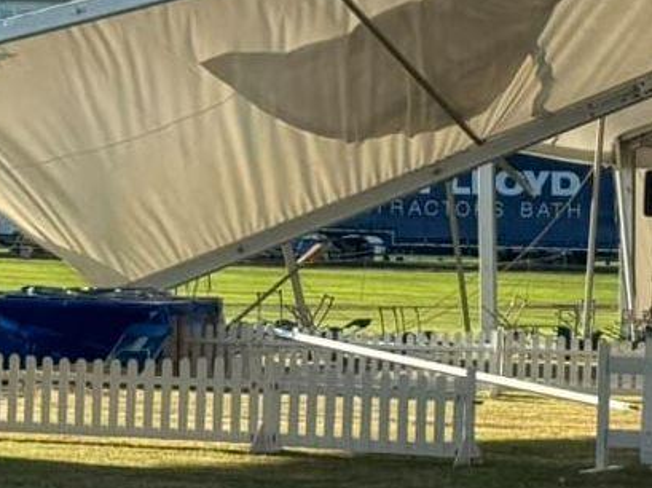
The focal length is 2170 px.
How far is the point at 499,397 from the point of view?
19.9 m

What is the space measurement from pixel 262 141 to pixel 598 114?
2658 mm

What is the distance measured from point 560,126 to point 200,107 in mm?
2874

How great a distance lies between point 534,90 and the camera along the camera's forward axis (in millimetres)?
16110

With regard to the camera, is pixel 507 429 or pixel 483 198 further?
pixel 483 198

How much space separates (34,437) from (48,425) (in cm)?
16

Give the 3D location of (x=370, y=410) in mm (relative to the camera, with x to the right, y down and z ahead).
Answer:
(293, 1087, 14235)

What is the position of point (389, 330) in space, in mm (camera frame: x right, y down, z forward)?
(895, 1217, 30515)

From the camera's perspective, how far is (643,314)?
28752 mm

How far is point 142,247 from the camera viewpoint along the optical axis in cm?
1816

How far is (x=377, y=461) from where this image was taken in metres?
14.2

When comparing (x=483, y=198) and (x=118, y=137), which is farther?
(x=483, y=198)

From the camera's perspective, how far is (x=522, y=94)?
16.1m

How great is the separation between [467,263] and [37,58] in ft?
127

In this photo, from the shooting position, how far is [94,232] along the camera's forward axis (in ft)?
59.0

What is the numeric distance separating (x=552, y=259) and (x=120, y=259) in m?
39.1

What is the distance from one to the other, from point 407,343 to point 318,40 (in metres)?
6.12

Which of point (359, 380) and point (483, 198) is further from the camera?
point (483, 198)

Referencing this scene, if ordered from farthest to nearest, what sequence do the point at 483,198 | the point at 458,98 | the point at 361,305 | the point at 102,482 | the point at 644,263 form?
the point at 361,305
the point at 644,263
the point at 483,198
the point at 458,98
the point at 102,482

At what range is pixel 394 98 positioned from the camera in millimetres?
15563

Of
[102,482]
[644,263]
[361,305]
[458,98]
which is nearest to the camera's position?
[102,482]

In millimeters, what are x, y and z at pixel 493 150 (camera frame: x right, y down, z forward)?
(1293, -720, 16751)

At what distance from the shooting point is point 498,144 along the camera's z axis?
16747 millimetres
